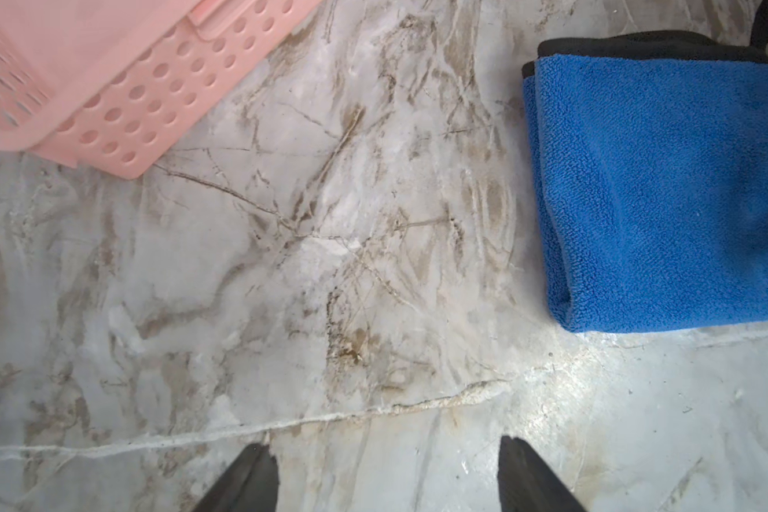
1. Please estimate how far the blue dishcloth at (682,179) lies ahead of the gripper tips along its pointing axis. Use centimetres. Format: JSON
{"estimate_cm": 14.8}
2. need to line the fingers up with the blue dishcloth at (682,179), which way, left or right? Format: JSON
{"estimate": "right"}
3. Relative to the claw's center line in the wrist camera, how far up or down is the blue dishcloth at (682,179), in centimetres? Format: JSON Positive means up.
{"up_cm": 1.6}
